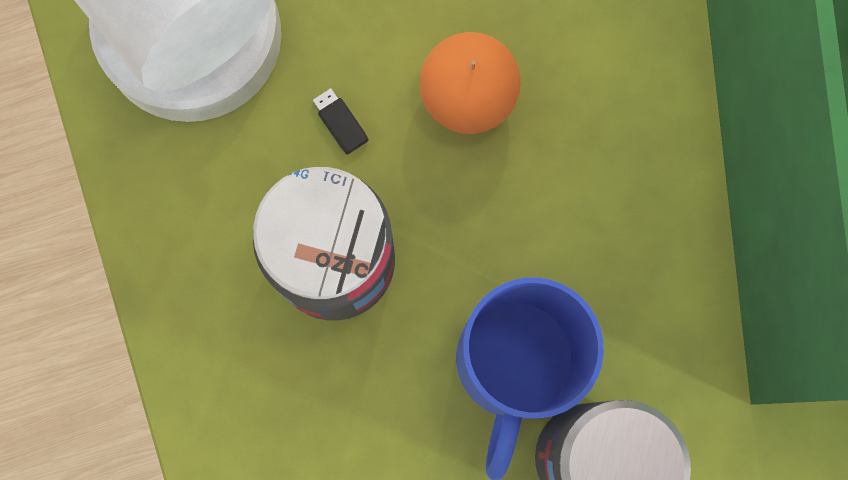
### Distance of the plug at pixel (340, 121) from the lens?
67.3 cm

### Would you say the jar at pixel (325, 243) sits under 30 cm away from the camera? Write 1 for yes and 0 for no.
0

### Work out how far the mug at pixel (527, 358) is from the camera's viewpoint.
65.1 cm

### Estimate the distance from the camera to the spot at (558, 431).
56.9 cm

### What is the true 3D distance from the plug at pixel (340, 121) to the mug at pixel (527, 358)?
19.2 cm

